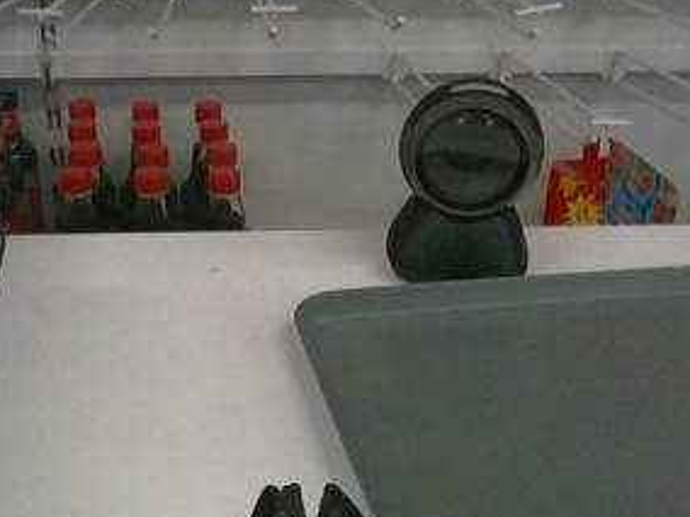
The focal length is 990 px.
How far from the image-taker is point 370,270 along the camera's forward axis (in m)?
0.71

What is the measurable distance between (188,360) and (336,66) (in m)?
0.62

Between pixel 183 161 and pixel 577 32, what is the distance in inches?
18.52

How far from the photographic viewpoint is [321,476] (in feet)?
1.65

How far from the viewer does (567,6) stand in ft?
3.82

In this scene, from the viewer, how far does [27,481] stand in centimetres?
47.5

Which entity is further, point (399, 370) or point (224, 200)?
point (224, 200)

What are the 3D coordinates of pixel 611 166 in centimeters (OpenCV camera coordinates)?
(27.6, -9.7, 110.7)

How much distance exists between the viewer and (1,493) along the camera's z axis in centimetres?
46.5

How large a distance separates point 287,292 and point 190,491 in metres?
0.22

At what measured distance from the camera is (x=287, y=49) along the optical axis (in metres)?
1.13

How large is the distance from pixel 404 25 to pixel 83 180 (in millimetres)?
434

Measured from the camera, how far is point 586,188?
3.923 ft

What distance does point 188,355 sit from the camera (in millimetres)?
594

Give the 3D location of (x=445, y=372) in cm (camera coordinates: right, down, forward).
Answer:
(5.6, 6.8, 59.2)

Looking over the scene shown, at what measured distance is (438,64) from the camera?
1164mm

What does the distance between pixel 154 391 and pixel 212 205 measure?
375 mm

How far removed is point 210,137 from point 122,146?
12.5 centimetres

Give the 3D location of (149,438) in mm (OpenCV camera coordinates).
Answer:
(-106, 97, 517)
